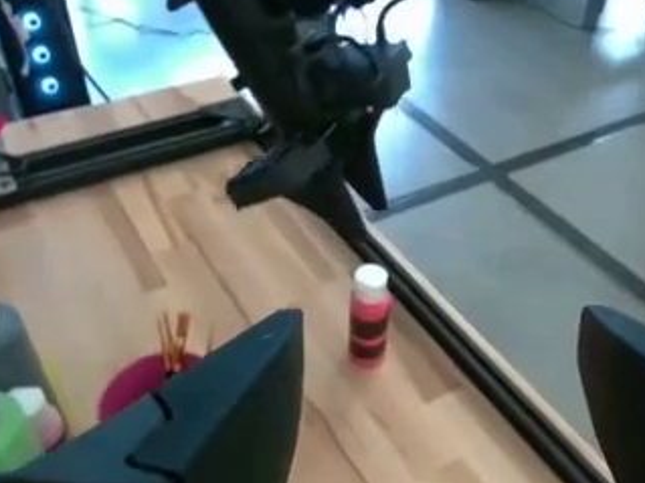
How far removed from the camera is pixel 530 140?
2425 mm

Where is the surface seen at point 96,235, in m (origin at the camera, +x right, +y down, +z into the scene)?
(-0.238, -0.007, 0.729)

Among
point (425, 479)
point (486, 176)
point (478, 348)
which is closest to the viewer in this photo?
point (425, 479)

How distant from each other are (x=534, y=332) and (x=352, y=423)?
1302 mm

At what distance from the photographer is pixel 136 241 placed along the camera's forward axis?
0.720 meters

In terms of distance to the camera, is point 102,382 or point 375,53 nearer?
point 375,53

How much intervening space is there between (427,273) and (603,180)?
32.33 inches

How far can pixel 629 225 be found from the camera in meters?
2.049

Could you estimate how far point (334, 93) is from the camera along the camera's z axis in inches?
17.48

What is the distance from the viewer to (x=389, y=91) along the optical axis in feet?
1.429

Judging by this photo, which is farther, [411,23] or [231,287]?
[411,23]

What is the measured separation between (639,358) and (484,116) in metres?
2.608

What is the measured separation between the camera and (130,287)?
667 millimetres

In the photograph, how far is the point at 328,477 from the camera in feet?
1.668

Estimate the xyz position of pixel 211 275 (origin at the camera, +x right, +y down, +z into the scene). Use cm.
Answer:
(-11.0, 3.4, 68.1)

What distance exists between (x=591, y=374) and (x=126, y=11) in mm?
3451

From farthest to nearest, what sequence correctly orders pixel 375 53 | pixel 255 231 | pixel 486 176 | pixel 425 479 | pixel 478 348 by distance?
pixel 486 176 → pixel 255 231 → pixel 478 348 → pixel 425 479 → pixel 375 53

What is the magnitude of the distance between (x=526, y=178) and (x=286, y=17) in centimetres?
195.6

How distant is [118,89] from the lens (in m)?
2.643

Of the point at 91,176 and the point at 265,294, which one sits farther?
the point at 91,176

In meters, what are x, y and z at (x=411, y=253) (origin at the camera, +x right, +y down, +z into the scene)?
(0.269, 0.036, 1.961)

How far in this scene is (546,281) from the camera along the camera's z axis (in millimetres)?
1862

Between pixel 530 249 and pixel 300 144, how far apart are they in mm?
1668
